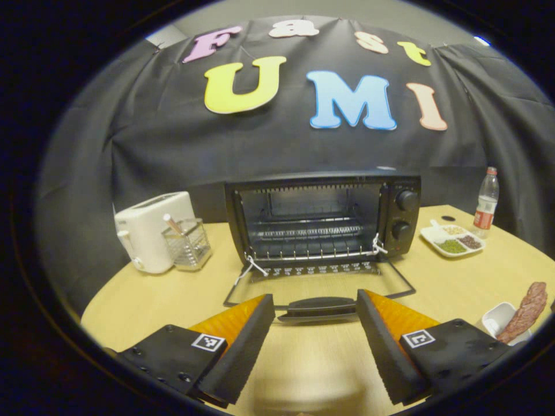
What is the distance between the camera and the point at (185, 254) in centimeters? Answer in a sentence. Answer: The camera is separated from the point at (185, 254) by 38.4 centimetres.
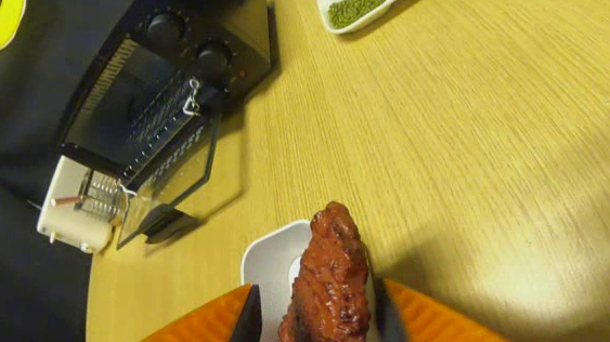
What is the distance between the camera and the point at (478, 1) in centimeters? Answer in a sentence. Answer: The camera is separated from the point at (478, 1) by 20.8 centimetres.
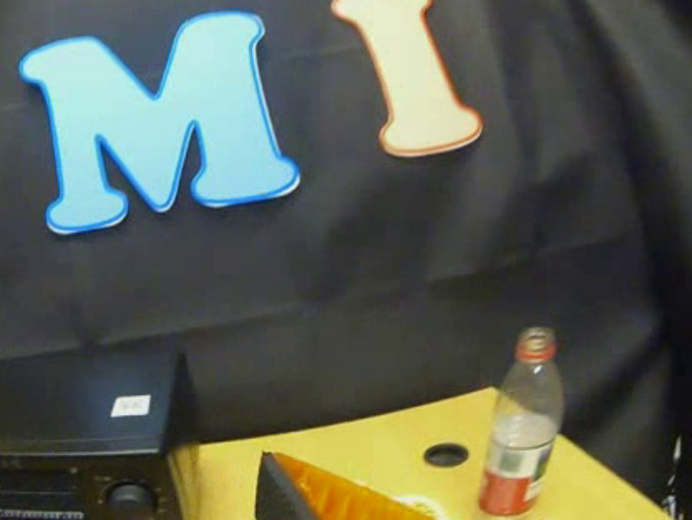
What is the distance between the camera and the point at (264, 117) in centimeters? Answer in a sentence. Answer: The camera is separated from the point at (264, 117) by 67.7 centimetres.
